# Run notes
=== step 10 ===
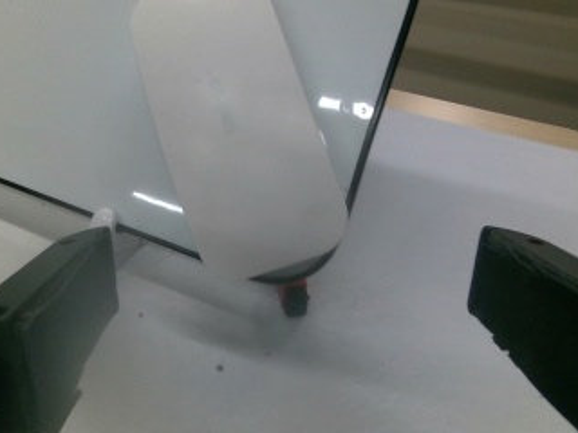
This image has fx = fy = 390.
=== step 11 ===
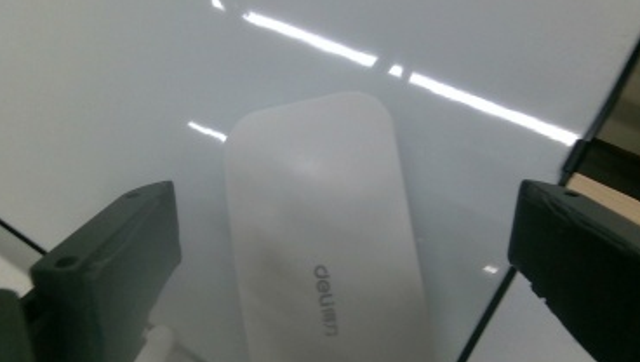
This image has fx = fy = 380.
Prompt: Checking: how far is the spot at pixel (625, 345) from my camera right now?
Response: 0.065 m

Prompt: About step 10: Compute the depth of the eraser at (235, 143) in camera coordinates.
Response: 0.154 m

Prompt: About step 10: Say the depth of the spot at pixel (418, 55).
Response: 1.480 m

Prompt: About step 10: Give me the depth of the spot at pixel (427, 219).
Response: 0.268 m

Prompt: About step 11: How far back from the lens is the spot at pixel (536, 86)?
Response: 0.146 m

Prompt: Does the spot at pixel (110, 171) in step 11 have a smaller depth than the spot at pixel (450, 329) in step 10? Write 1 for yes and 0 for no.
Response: 1

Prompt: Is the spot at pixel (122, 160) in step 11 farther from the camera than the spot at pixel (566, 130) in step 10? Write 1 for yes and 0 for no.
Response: 0

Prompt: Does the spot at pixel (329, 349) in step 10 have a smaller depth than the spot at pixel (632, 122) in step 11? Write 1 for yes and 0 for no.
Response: 1

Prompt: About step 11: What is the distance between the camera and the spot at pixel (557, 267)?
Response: 0.079 m

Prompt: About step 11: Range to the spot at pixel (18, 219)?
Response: 0.178 m

